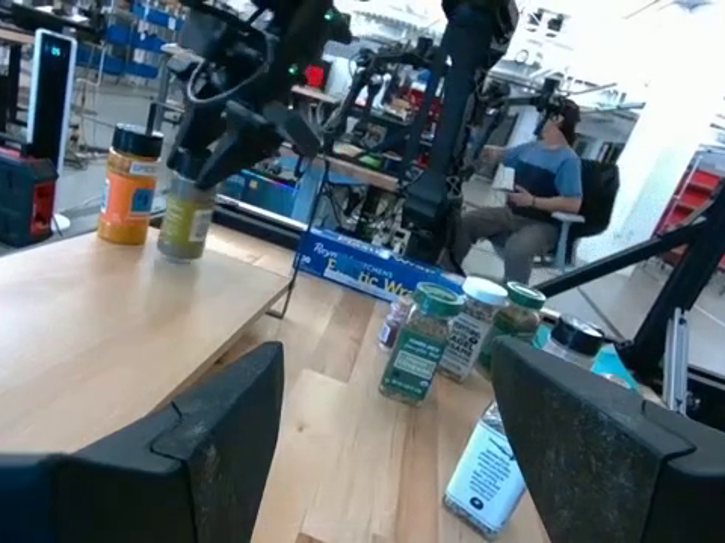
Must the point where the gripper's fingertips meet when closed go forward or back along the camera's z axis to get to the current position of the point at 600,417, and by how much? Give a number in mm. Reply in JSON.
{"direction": "back", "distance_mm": 40}

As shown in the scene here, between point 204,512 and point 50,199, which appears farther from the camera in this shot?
point 50,199

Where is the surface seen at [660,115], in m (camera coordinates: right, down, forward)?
(2.522, -1.324, 4.248)

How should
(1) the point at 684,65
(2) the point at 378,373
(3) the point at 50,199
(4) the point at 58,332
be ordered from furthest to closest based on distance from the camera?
(1) the point at 684,65, (3) the point at 50,199, (2) the point at 378,373, (4) the point at 58,332

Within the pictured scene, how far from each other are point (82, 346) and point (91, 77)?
4.331m

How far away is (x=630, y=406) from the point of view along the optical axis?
73 millimetres

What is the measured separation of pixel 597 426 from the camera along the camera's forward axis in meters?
0.070

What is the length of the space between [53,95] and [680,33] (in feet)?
15.359

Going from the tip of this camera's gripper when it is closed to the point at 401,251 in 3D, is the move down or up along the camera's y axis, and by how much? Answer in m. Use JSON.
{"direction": "up", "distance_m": 0.054}

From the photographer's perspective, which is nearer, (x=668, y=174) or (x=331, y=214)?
(x=331, y=214)

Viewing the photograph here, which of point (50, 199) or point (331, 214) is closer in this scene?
point (50, 199)

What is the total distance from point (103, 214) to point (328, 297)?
27.7cm

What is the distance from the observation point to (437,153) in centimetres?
69.7

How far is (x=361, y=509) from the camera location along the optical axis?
12.33 inches

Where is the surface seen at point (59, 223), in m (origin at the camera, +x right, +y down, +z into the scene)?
(-1.555, -0.244, 2.422)

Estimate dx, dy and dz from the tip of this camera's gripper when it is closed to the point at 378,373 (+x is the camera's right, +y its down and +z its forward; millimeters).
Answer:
(10, 80, 373)

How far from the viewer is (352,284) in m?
0.706

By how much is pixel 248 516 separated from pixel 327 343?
42.9cm

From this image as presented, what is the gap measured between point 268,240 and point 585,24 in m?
4.595

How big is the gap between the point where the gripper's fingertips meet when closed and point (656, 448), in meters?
0.058

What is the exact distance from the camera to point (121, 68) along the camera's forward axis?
3.969m

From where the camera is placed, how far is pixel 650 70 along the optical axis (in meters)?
4.247

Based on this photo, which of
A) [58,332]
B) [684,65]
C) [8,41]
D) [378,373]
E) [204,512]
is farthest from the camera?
[684,65]

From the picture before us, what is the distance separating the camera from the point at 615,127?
4.391 m

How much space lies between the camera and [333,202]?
8.479 feet

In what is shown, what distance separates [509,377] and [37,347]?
0.982 ft

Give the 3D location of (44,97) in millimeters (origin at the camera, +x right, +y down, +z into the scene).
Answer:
(-1500, -823, 2221)
